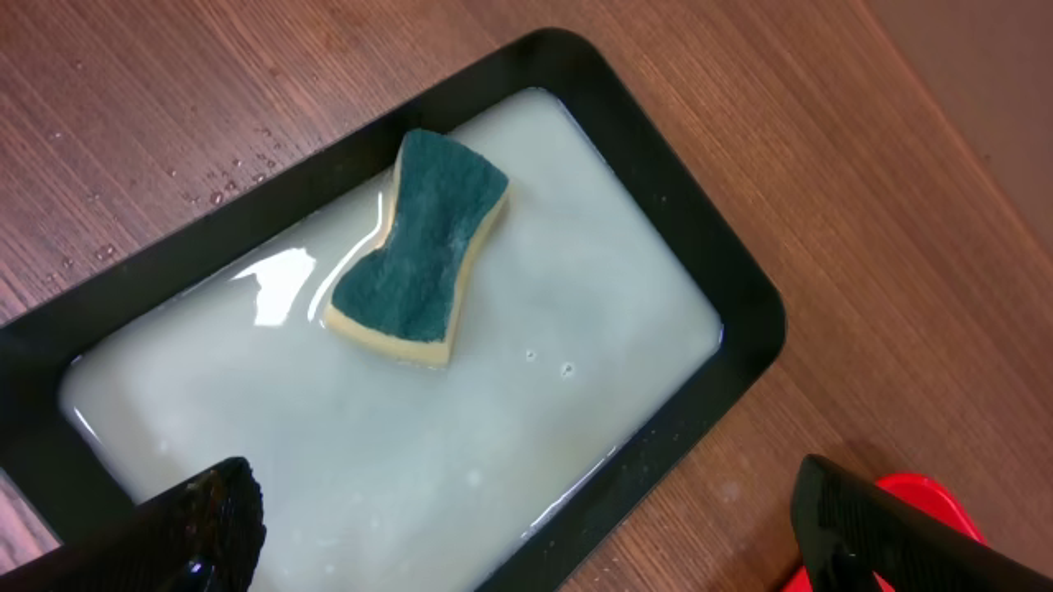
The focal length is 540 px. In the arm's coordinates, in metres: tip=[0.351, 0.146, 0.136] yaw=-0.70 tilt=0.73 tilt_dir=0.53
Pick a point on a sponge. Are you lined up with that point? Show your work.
Sponge: pixel (392, 309)
Where the gripper would land if lowered straight down: (428, 444)
Gap right in the picture ≈ -0.020 m
Gap up in the picture ≈ 0.053 m
Picture right, in the arm's axes = (cos(yaw), sin(yaw)) = (cos(-0.70), sin(-0.70)) = (0.765, -0.644)
Picture up, in the arm's axes = (-sin(yaw), cos(yaw)) = (0.644, 0.765)
Move = gap right × picture right + gap up × picture up = -0.020 × (0.765, -0.644) + 0.053 × (0.644, 0.765) = (0.019, 0.053) m
Target = tip + move = (0.351, 0.146) + (0.019, 0.053) = (0.370, 0.199) m
Distance to move = √(0.019² + 0.053²) = 0.056 m
Lined up (within 0.02 m)? 0.056 ≥ 0.02, so no
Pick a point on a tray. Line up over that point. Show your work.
Tray: pixel (550, 60)
Where the gripper would land if lowered straight down: (428, 444)
Gap right in the picture ≈ 0.050 m
Gap up in the picture ≈ 0.186 m
Picture right, in the arm's axes = (cos(yaw), sin(yaw)) = (cos(-0.70), sin(-0.70)) = (0.765, -0.644)
Picture up, in the arm's axes = (-sin(yaw), cos(yaw)) = (0.644, 0.765)
Move = gap right × picture right + gap up × picture up = 0.050 × (0.765, -0.644) + 0.186 × (0.644, 0.765) = (0.158, 0.110) m
Target = tip + move = (0.351, 0.146) + (0.158, 0.110) = (0.509, 0.256) m
Distance to move = √(0.158² + 0.110²) = 0.193 m
Lined up before moving (within 0.02 m)? 0.193 ≥ 0.02, so no
